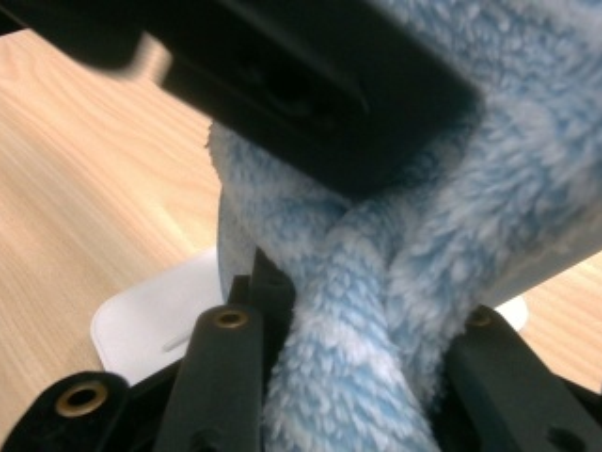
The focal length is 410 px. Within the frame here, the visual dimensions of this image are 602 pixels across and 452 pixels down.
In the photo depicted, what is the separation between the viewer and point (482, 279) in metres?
0.067

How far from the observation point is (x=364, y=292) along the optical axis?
68 millimetres

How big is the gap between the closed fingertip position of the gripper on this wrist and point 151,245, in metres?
0.141

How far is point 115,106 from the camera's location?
1.003 feet

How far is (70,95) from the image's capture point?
0.312 meters

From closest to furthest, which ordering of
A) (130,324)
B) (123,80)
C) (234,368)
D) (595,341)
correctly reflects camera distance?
(234,368)
(130,324)
(595,341)
(123,80)

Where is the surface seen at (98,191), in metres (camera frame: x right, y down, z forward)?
(-0.124, -0.021, 0.246)

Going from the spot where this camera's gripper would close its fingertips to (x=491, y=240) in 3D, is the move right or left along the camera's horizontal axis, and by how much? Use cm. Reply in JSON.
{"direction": "right", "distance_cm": 2.4}

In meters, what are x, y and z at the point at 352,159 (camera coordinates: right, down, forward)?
(0.008, -0.011, 0.065)

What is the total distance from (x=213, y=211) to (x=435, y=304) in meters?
0.190

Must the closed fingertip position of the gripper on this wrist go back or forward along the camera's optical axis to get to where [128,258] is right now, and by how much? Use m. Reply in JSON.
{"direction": "forward", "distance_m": 0.103}

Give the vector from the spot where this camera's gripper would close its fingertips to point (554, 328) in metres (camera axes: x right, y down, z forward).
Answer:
(0.119, 0.044, 0.091)

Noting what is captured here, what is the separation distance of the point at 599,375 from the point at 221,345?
19.9cm

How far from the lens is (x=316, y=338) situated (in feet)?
0.213

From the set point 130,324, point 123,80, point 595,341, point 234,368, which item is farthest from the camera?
point 123,80

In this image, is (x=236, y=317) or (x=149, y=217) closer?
(x=236, y=317)

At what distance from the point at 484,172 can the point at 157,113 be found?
0.928 ft

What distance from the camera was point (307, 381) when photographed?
0.198ft

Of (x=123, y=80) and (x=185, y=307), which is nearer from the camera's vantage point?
(x=185, y=307)

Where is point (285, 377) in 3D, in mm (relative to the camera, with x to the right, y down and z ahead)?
(-2, 23, 62)

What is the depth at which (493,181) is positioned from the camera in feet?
0.211

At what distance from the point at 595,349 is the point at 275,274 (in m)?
0.190

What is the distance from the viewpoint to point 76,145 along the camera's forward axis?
10.75 inches

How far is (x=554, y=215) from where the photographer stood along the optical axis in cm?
6.3

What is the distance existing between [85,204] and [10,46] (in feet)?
0.748

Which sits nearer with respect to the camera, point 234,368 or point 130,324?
point 234,368

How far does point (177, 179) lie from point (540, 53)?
0.226 metres
